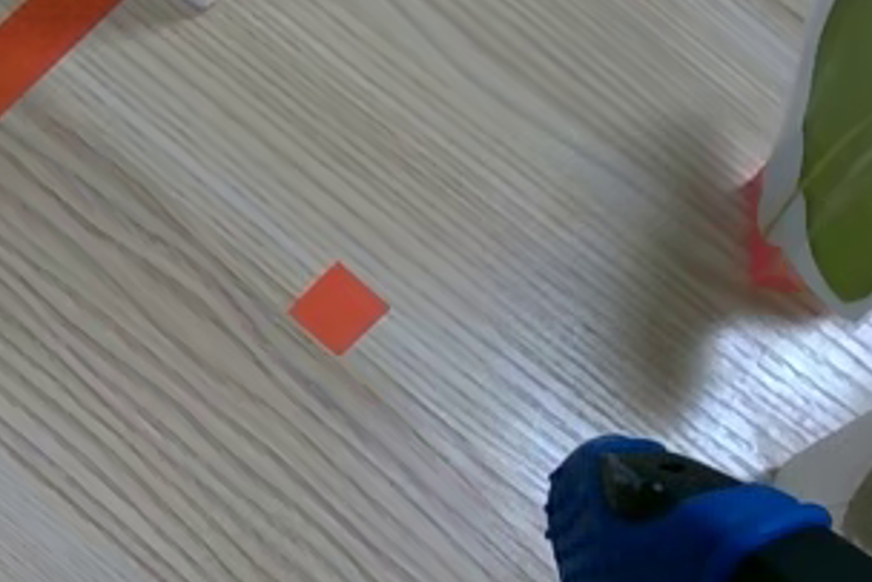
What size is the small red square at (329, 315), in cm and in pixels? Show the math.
Physical size ≈ 2.0 cm
Edges: (311, 334), (362, 284)
Size in the image = √((362 − 311)² + (334 − 284)²) = 71 px
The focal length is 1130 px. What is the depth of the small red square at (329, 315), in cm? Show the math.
Depth = focal length × physical size / size in the image = 1130 × 2.0 / 71 = 31.8 cm
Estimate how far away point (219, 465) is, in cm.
29.9
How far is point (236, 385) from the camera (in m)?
0.304
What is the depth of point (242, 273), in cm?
31.1
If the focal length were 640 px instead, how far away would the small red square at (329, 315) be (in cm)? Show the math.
Depth = focal length × physical size / size in the image = 640 × 2.0 / 71 = 18.0 cm
